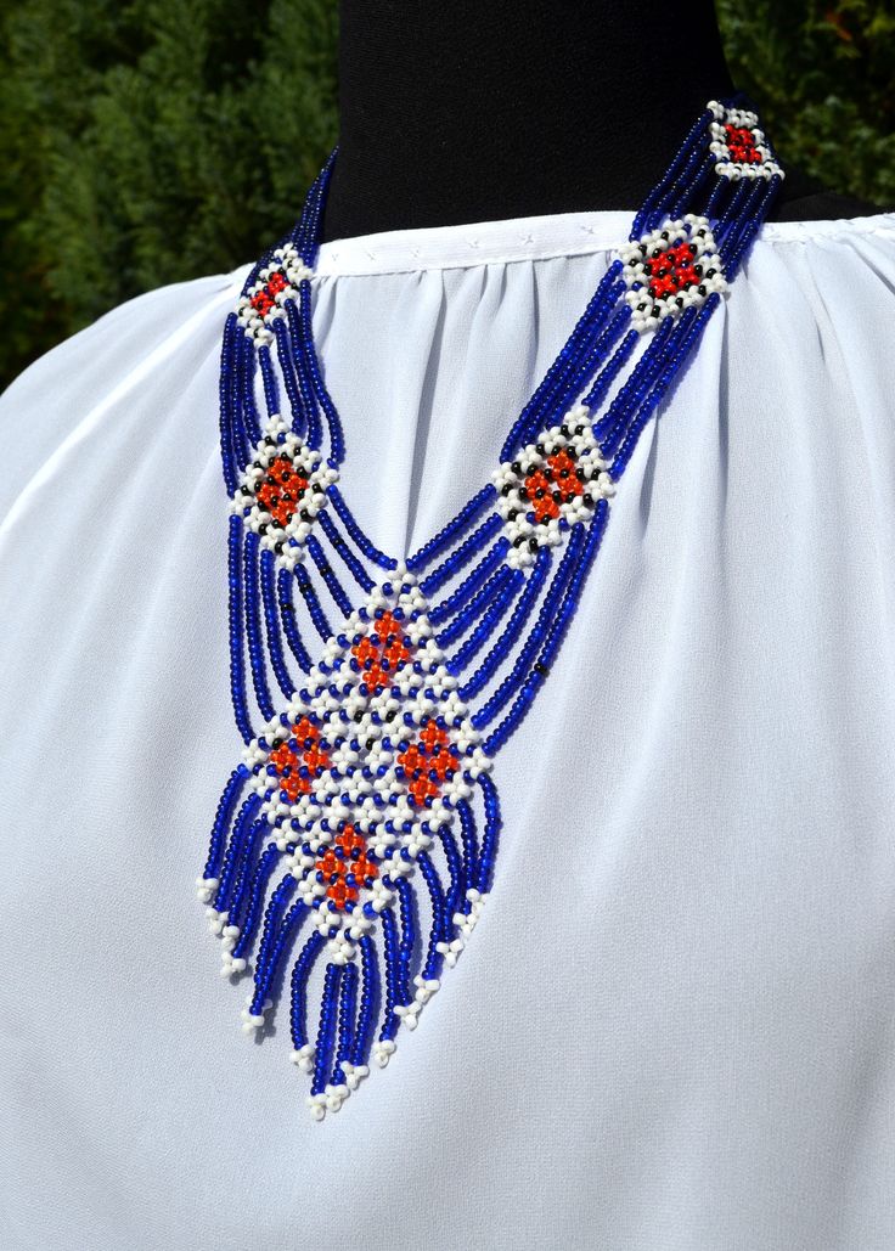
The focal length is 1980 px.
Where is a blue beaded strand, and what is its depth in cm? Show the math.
Location: (238, 630)
Opposite edges: (232, 514), (243, 739)
Apparent size = sqrt((243 - 232)^2 + (739 - 514)^2) = 225 px
Physical size ≈ 5.9 cm
Distance from the camera = focal length * physical size / apparent size = 1980 * 5.9 / 225 = 51.9 cm
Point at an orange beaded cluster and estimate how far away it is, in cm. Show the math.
Location: (347, 867)
Opposite edges: (339, 911), (353, 826)
Apparent size = sqrt((353 - 339)^2 + (911 - 826)^2) = 86 px
Physical size ≈ 2.1 cm
Distance from the camera = focal length * physical size / apparent size = 1980 * 2.1 / 86 = 48.3 cm
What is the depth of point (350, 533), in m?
0.524
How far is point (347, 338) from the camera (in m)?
0.558
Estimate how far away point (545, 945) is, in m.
0.457
